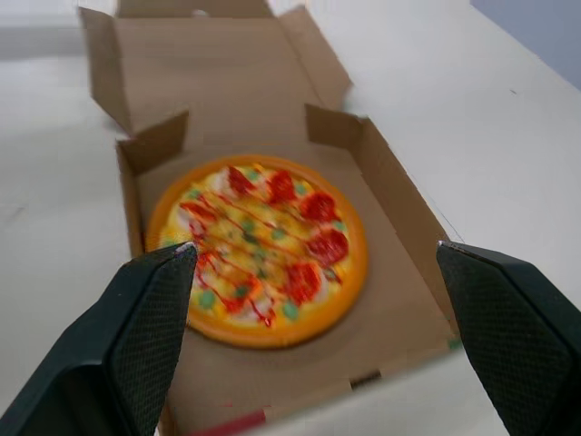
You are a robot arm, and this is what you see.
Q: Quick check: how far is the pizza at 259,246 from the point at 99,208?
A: 13.7 cm.
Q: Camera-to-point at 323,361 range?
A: 25.0 cm.
